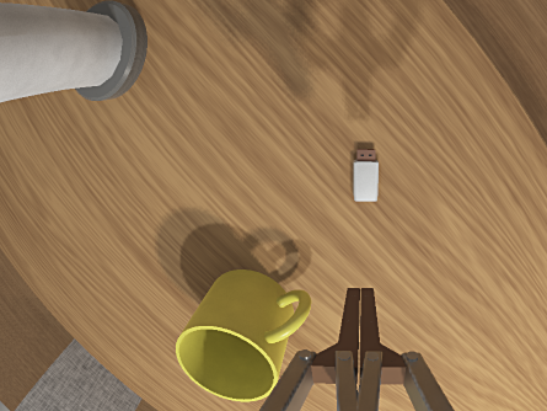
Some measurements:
distance from camera to the spot at pixel <113, 247>:
351 millimetres
the mug near <250, 319> z-depth:
256 millimetres
Euclidean the spot at pixel <466, 137>–the plug near <365, 176>:
87 millimetres
the plug near <365, 176> depth:
252 millimetres
lens-to-spot at pixel <332, 159> distance:
264 millimetres
nearer the camera, the spot at pixel <170, 358> or the spot at pixel <339, 198>:
the spot at pixel <339, 198>
